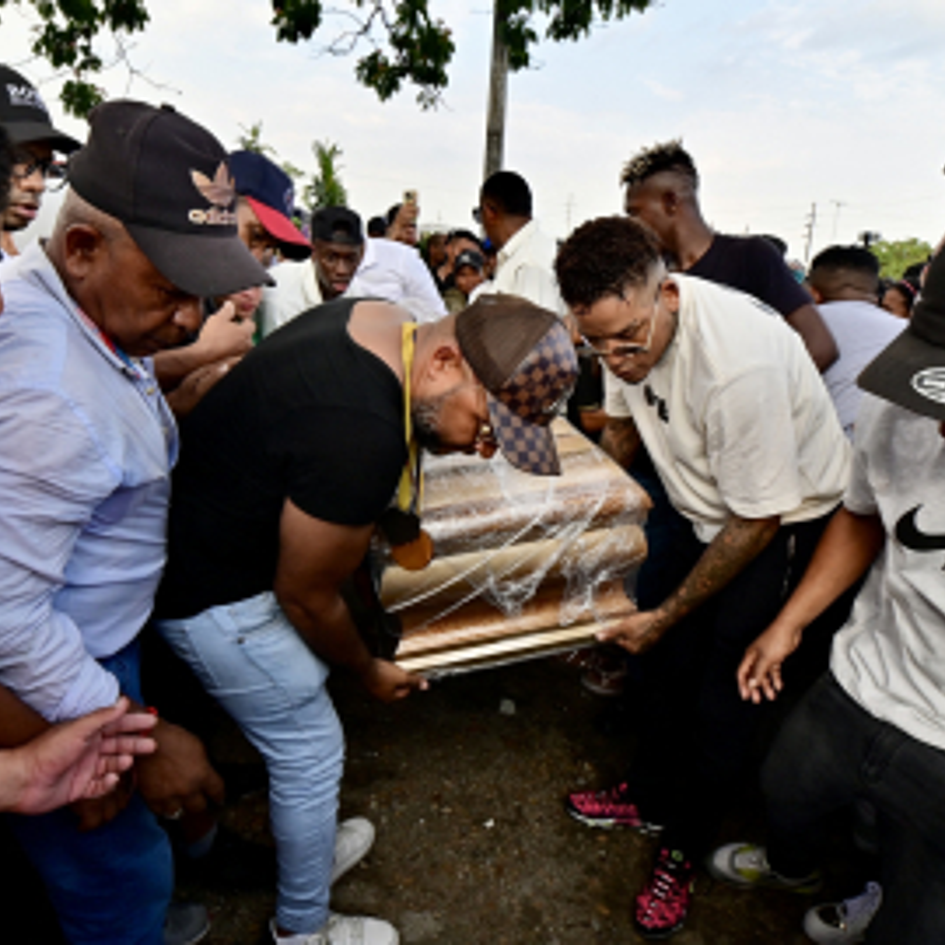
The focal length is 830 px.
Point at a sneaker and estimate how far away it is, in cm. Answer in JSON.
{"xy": [757, 869], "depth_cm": 148.2}
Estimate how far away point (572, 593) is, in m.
1.481
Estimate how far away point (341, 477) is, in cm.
95.6
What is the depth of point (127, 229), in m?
0.918
